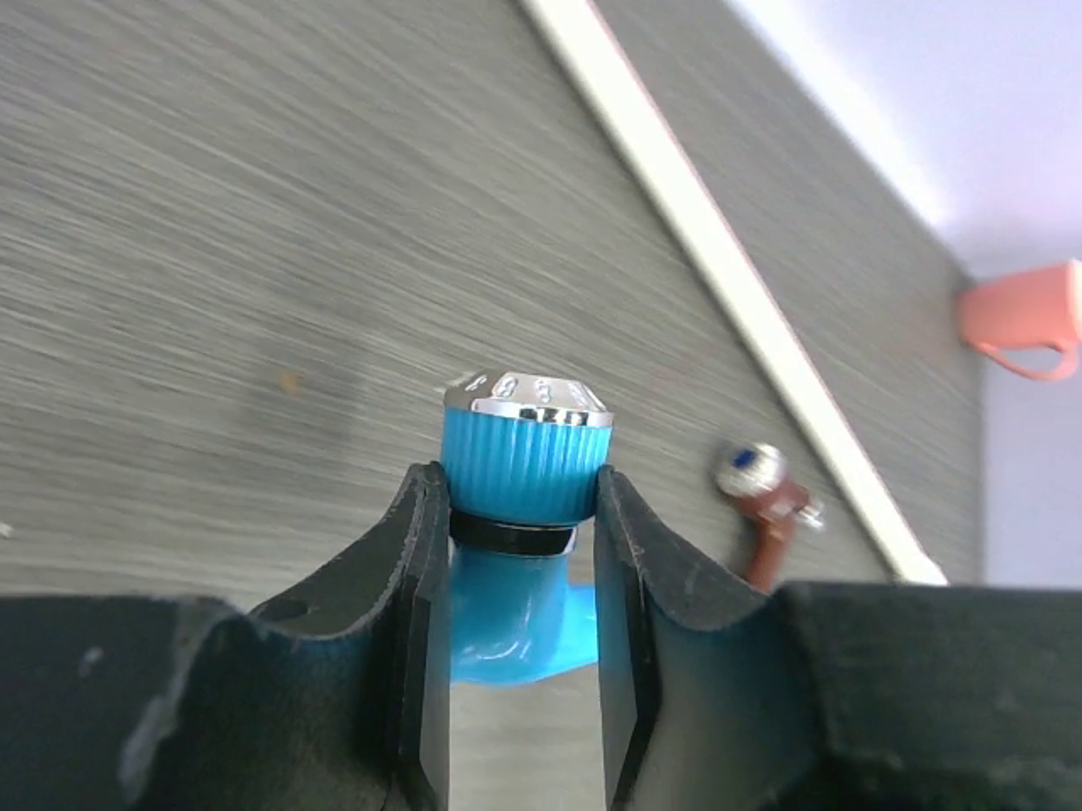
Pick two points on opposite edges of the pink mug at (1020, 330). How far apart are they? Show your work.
Physical size ≈ 10.7 cm
Edge pixels: (1020, 272), (1020, 374)
Size in the image = 374 - 272 = 102 px
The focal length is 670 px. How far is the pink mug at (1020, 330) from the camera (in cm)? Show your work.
Distance from the camera = focal length * physical size / size in the image = 670 * 10.7 / 102 = 70.3 cm
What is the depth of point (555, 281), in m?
0.326
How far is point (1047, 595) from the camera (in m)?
0.036
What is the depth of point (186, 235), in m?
0.219
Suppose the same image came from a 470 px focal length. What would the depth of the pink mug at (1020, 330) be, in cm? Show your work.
Distance from the camera = focal length * physical size / size in the image = 470 * 10.7 / 102 = 49.3 cm
